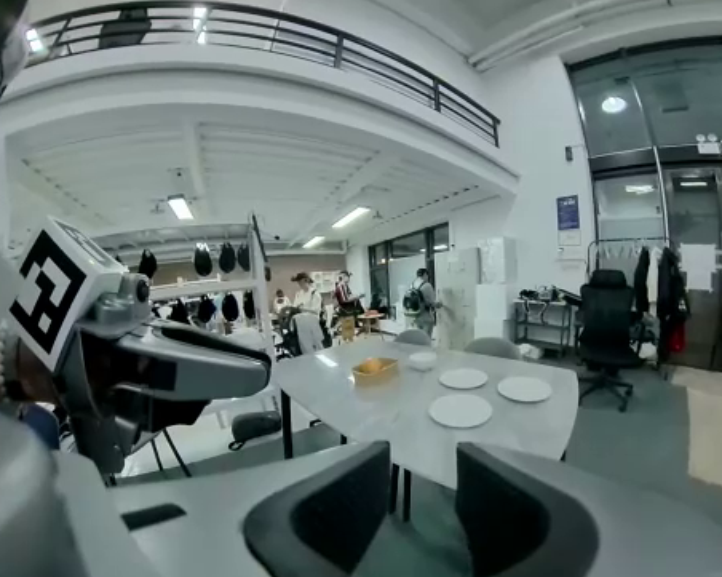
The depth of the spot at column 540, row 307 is 241.5 cm.
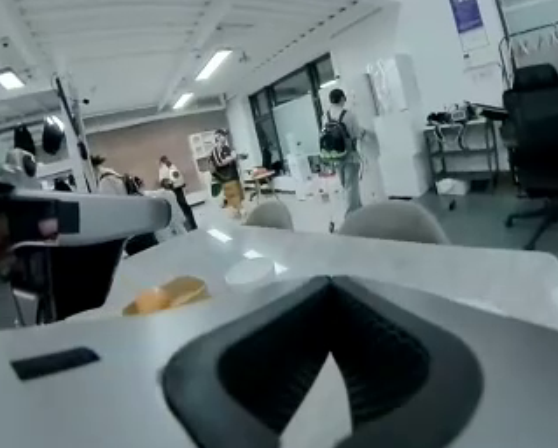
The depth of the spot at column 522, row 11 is 130.7 cm.
